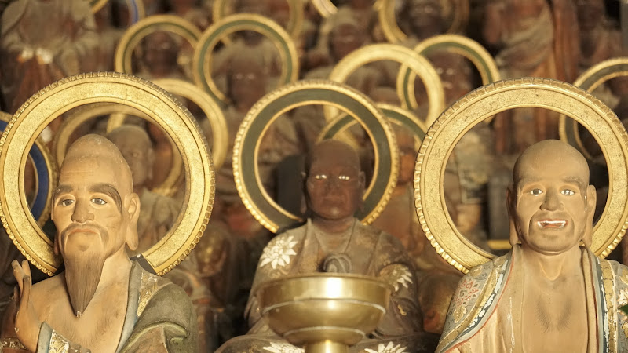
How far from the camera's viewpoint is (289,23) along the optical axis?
11219mm

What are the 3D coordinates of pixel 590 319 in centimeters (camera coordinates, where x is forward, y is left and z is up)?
(671, -129, -67)

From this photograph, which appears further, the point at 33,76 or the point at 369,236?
the point at 33,76

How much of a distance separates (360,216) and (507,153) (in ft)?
6.39

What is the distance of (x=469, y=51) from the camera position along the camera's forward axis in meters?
10.1

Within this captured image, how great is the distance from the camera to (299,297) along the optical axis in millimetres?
5582

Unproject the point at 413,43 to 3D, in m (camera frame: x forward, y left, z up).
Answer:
(10.81, -0.75, 1.00)

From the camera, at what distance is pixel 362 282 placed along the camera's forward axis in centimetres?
563

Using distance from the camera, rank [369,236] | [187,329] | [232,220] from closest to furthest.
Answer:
[187,329]
[369,236]
[232,220]

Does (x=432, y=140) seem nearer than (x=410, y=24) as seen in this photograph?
Yes

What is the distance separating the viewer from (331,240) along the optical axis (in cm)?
823

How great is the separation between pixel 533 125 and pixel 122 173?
397 centimetres

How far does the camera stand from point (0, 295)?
8.62 m

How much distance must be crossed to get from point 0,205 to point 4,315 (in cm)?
74

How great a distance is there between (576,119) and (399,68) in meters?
3.70

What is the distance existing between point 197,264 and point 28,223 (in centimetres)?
195

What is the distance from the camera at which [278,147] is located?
10.1 m

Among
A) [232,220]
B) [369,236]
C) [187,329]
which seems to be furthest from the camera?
[232,220]

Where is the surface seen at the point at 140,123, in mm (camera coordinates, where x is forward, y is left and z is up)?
(10273, 1244, 379)

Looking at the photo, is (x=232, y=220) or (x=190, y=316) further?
(x=232, y=220)

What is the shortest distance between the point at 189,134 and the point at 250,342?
1166 millimetres

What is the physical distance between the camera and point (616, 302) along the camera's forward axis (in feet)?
22.0

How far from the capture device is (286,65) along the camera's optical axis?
10.3m
